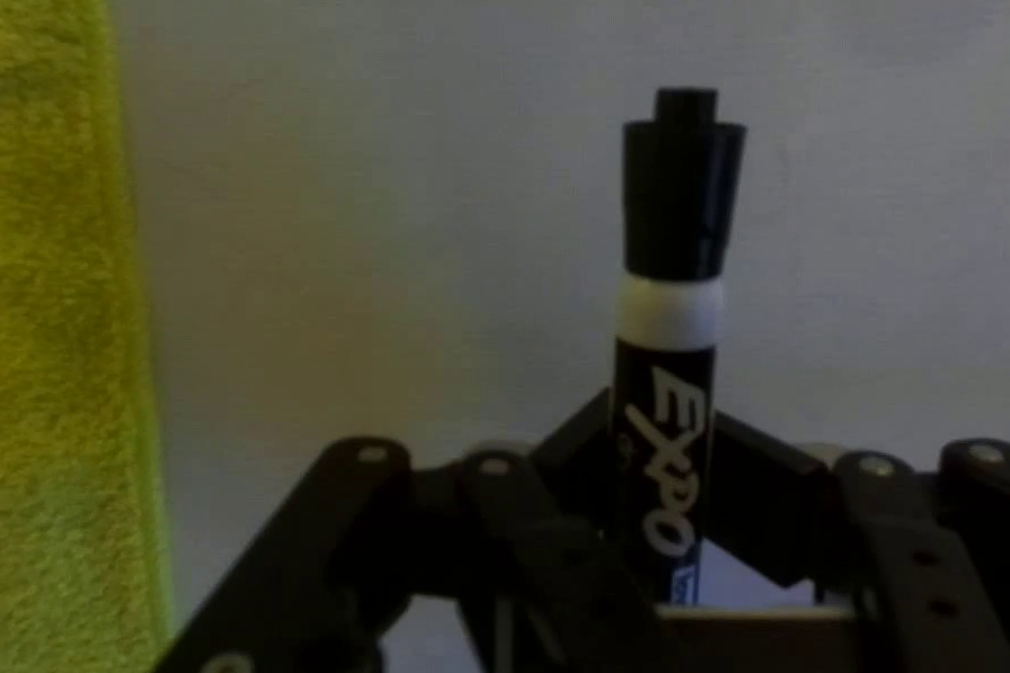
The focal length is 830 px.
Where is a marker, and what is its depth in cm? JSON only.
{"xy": [672, 316], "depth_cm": 12.7}
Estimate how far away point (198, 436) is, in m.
0.190
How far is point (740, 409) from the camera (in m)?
0.184
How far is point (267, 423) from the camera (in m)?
0.189
